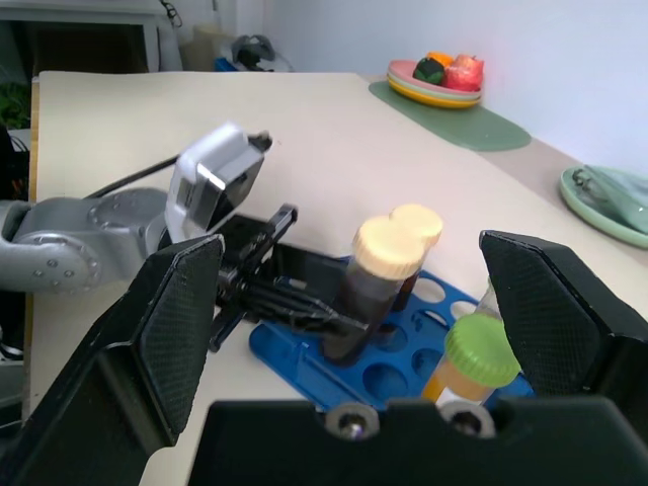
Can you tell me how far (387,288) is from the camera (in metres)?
0.209

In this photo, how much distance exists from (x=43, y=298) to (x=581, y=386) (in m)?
0.345

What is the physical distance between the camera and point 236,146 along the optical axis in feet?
0.608

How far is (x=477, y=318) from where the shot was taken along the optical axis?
174mm

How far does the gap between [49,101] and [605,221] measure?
0.753 m

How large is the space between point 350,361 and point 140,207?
16.2cm

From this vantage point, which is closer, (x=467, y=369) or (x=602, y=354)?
(x=602, y=354)

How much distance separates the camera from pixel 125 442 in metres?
0.063

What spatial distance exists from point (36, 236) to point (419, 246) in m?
0.216

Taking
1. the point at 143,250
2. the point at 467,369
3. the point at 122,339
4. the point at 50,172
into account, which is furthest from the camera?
the point at 50,172

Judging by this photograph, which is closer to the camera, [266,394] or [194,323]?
[194,323]

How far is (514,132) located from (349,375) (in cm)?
67.1

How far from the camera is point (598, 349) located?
6.2cm

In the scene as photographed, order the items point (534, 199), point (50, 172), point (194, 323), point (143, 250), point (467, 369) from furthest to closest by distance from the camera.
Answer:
1. point (534, 199)
2. point (50, 172)
3. point (143, 250)
4. point (467, 369)
5. point (194, 323)

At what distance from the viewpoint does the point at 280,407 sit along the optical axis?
49 millimetres

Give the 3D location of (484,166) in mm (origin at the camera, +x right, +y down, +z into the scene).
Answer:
(246, -115, 599)

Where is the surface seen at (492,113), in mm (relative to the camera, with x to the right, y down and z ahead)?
(341, -257, 788)

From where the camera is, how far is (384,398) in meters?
0.237

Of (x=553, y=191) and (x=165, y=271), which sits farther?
(x=553, y=191)

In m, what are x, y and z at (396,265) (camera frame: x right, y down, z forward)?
(0.037, 0.011, 0.198)

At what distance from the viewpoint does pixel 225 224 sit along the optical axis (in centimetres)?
25.2

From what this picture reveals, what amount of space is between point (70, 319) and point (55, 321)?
1.0 cm

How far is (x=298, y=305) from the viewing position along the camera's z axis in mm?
222
